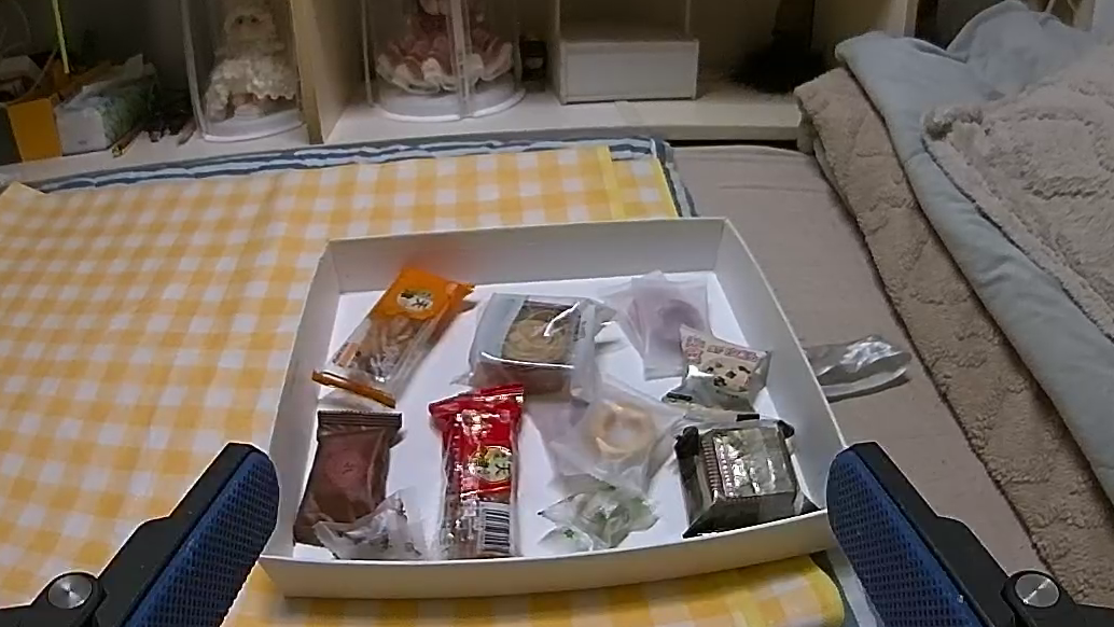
1. How wide is the orange packet from the gripper's point of view, in cm? Leave out the unit.
4.8
2. What's the distance between the white box at <523, 256> and the orange packet at <403, 324>, in cm? Leave out the unit.
11.2
